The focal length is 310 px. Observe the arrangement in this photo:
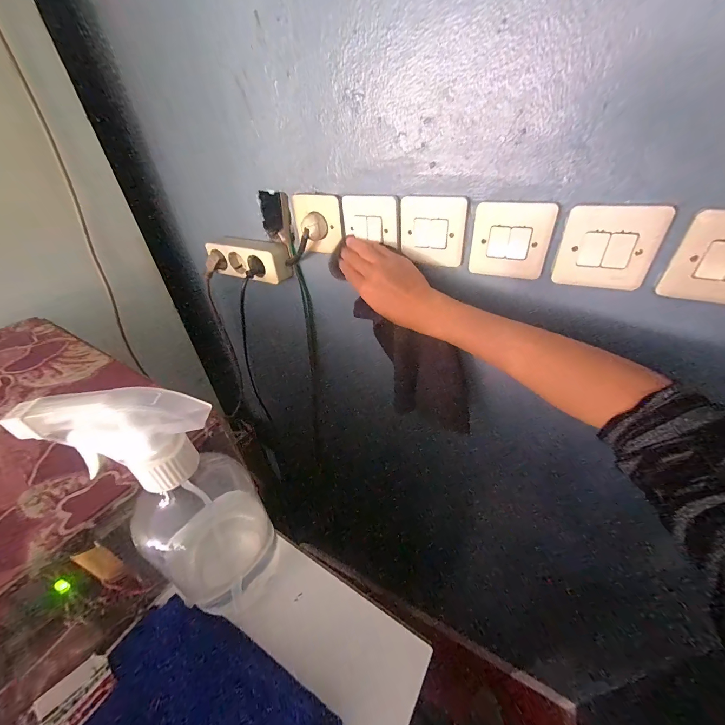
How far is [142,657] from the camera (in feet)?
0.718

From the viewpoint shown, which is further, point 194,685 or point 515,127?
point 515,127

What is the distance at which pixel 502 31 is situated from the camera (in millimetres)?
269

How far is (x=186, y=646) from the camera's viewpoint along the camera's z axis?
226mm

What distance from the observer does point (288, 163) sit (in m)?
0.438

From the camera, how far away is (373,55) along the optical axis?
1.052ft

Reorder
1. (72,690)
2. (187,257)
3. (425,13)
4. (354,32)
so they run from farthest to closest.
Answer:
(187,257) → (354,32) → (425,13) → (72,690)

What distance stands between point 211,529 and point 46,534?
0.339 ft

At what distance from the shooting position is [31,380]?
31.7 cm

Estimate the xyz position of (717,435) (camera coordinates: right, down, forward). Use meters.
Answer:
(0.262, 0.054, 0.230)

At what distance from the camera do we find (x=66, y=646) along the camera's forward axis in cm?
23.0

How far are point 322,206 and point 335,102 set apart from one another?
0.115 m

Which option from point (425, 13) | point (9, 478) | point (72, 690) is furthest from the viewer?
point (425, 13)

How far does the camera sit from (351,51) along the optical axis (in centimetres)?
32.7

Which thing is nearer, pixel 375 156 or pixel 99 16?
pixel 375 156

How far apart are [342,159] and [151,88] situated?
32.5 cm

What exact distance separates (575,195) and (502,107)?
109 mm

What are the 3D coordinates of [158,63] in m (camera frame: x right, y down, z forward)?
(-0.283, -0.415, 0.431)

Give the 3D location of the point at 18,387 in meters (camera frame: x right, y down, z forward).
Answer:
(-0.342, 0.025, 0.308)

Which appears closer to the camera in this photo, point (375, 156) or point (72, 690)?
point (72, 690)

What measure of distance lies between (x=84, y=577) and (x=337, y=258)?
411mm

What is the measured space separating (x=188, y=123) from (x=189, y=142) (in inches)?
1.04

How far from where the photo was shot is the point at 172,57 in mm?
418
